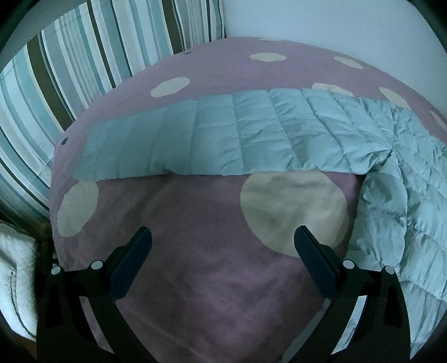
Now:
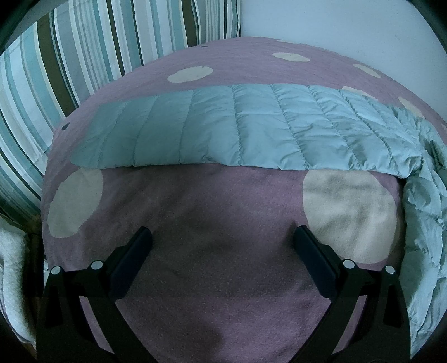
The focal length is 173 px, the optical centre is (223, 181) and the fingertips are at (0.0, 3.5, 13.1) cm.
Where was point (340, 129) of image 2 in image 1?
[289, 132]
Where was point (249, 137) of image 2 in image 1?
[200, 149]
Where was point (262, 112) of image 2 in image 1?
[217, 123]
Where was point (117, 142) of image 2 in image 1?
[106, 158]
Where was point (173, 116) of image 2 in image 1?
[146, 133]
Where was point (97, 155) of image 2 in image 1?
[92, 169]
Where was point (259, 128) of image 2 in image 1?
[211, 139]
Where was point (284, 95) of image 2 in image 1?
[243, 103]
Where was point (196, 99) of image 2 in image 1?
[166, 116]
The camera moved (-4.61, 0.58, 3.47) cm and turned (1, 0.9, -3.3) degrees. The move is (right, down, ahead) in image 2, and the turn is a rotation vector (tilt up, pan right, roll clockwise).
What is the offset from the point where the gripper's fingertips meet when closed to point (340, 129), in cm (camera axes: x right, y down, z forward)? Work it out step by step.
Match in image 1: (289, 132)
Lens distortion: too large to triangulate
Depth ≈ 13.8 cm
Right of the camera ≈ 11.8 cm
Down from the camera ≈ -5.2 cm
From the fingertips = (right, down, depth) − fingertips = (11.8, -5.2, 13.8) − (0.0, 3.5, 13.1) = (11.8, -8.7, 0.7) cm
Would closing now pinch that exact spot? no
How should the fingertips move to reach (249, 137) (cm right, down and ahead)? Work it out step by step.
Match in image 1: (200, 149)
Lens distortion: small
Without the rotation = (200, 149) rotated by (-1, -0.9, 3.3) degrees = (199, 151)
Shift in x = 199 − 249 = -50 px
Pixels from centre = 199 − 223 = -24 px
Depth = (focal length × move right − pixels from centre × move ahead) ÷ shift = (173 × (-4.61) − (-24) × 3.47) ÷ (-50) = (-797.53 − (-83.28)) ÷ (-50) = -714.25 ÷ (-50) = 14.3 cm
Right of the camera ≈ 2.2 cm
Down from the camera ≈ -3.8 cm
From the fingertips = (right, down, depth) − fingertips = (2.2, -3.8, 14.3) − (0.0, 3.5, 13.1) = (2.2, -7.3, 1.2) cm
Would closing now pinch that exact spot? no
